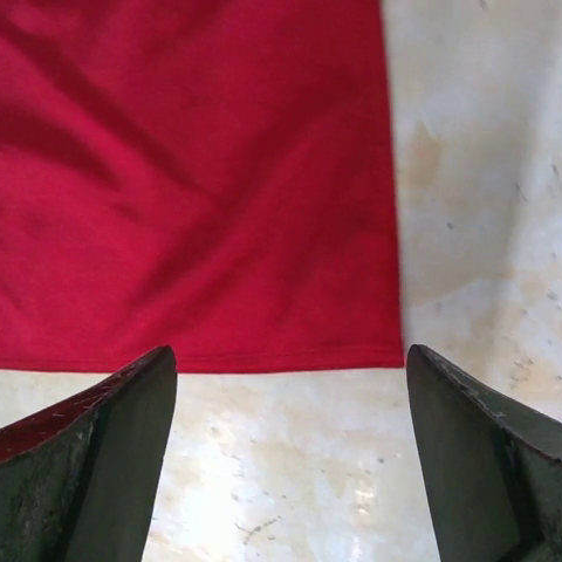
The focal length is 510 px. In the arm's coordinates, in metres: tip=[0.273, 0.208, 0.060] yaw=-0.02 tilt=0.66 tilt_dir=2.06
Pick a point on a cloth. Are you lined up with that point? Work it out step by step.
Cloth: pixel (102, 169)
Spot straight below the gripper: (335, 305)
Error right in the image ~ -0.098 m
Error up in the image ~ 0.047 m
Image right, in the arm's axes = (cos(yaw), sin(yaw)) = (cos(-0.02), sin(-0.02)) = (1.000, -0.020)
Image up, in the arm's axes = (-sin(yaw), cos(yaw)) = (0.020, 1.000)
Move = error right * image right + error up * image up = -0.098 * (1.000, -0.020) + 0.047 * (0.020, 1.000) = (-0.097, 0.049) m
Target = tip + move = (0.273, 0.208) + (-0.097, 0.049) = (0.176, 0.257) m
Distance to move = sqrt((-0.097)**2 + 0.049**2) = 0.109 m
Lined up (within 0.02 m)? 0.109 >= 0.02, so no
